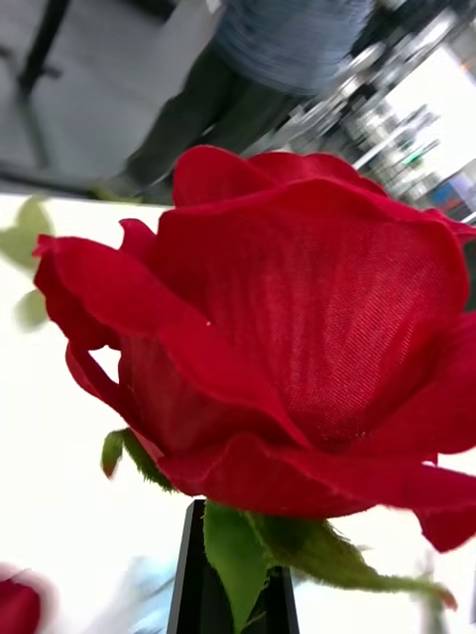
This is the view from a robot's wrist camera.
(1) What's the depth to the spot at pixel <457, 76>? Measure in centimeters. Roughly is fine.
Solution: Roughly 275 cm.
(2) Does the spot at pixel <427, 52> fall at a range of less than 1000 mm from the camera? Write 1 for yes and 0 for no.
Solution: 0
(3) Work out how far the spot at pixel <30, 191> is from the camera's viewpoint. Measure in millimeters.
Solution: Roughly 1418 mm.
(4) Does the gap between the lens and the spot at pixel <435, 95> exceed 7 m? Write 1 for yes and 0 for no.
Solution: 0
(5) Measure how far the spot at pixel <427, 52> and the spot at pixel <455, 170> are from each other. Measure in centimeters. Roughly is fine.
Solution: Roughly 92 cm.
